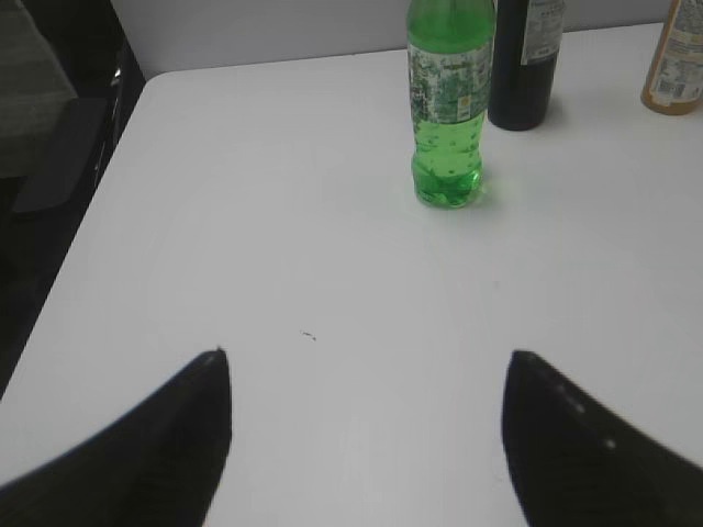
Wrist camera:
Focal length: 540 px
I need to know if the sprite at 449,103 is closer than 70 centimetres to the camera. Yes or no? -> yes
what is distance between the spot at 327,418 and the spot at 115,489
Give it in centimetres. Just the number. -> 30.8
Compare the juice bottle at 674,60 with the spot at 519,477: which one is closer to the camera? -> spot at 519,477
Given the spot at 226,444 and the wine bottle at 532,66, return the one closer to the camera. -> spot at 226,444
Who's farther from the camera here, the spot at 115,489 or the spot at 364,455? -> spot at 364,455
